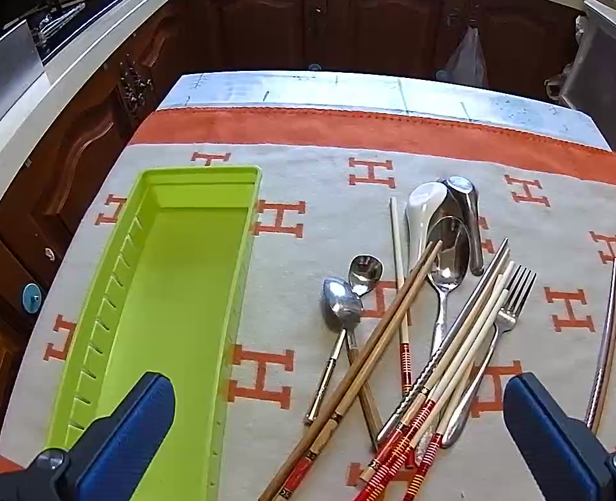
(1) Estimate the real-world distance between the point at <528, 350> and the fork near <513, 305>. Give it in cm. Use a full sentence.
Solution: The real-world distance between the point at <528, 350> and the fork near <513, 305> is approximately 4.1 cm.
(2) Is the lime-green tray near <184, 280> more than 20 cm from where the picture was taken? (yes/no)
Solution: yes
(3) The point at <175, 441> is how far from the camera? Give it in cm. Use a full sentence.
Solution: Relative to the camera, the point at <175, 441> sits at a depth of 23.9 cm.
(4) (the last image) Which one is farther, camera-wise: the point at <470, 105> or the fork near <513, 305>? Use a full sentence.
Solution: Comparing the fork near <513, 305> and the point at <470, 105>, the more distant object is the point at <470, 105>.
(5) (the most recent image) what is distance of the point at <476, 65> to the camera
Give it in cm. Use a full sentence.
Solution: Relative to the camera, the point at <476, 65> sits at a depth of 92.2 cm.
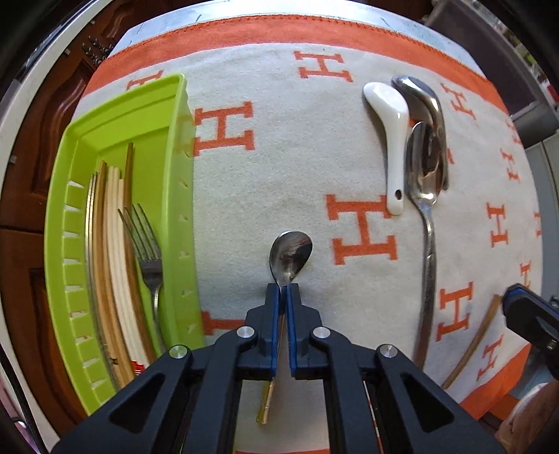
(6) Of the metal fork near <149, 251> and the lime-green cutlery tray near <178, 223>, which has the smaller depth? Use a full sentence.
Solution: Of the metal fork near <149, 251> and the lime-green cutlery tray near <178, 223>, the shallower in depth is the lime-green cutlery tray.
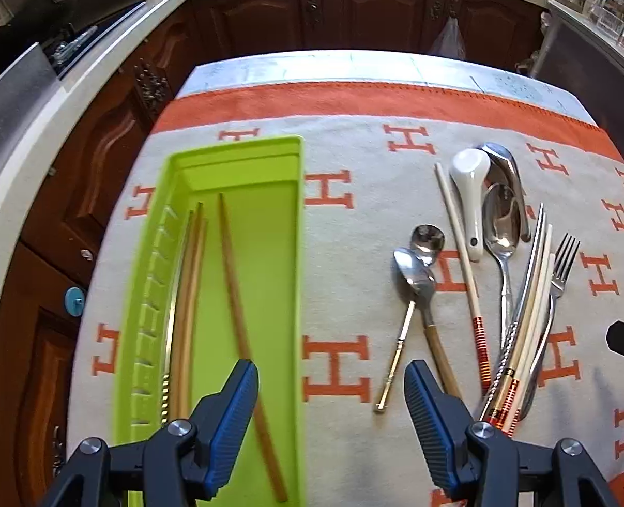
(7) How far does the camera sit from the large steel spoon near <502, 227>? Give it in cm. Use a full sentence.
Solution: Judging by eye, the large steel spoon near <502, 227> is 22.4 cm from the camera.
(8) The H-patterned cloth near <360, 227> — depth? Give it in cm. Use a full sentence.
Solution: The camera depth at the H-patterned cloth near <360, 227> is 24.9 cm.
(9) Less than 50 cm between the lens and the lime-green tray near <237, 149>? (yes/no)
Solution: yes
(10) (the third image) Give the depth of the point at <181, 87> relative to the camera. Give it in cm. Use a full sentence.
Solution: In camera coordinates, the point at <181, 87> has a depth of 65.1 cm.
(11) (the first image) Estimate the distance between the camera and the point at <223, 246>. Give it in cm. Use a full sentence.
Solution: Relative to the camera, the point at <223, 246> sits at a depth of 33.9 cm.
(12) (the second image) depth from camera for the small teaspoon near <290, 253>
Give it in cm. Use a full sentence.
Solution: Seen from the camera, the small teaspoon near <290, 253> lies at a depth of 12.4 cm.
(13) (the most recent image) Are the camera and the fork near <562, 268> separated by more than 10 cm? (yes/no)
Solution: yes
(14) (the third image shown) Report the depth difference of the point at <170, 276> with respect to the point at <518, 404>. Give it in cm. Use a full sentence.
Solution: The depth gap between the point at <518, 404> and the farther point at <170, 276> is 6.8 cm.
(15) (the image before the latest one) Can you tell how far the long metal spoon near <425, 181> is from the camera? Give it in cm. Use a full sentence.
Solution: The range from the camera to the long metal spoon near <425, 181> is 12.0 cm.
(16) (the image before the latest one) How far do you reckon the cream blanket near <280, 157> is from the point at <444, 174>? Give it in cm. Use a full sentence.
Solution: The estimated distance from the point at <444, 174> to the cream blanket near <280, 157> is 13.2 cm.
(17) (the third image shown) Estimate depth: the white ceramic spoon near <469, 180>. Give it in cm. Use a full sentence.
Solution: The camera is separated from the white ceramic spoon near <469, 180> by 24.5 cm.
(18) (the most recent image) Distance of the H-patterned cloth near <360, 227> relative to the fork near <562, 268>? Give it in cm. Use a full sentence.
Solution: Measured in 3D, the distance from the fork near <562, 268> to the H-patterned cloth near <360, 227> is 18.2 cm.
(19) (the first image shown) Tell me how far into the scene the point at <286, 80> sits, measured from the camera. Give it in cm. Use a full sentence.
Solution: The camera is separated from the point at <286, 80> by 53.0 cm.
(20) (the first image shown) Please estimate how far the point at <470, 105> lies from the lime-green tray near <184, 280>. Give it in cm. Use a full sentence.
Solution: The lime-green tray near <184, 280> lies at a distance from the point at <470, 105> of about 43.6 cm.
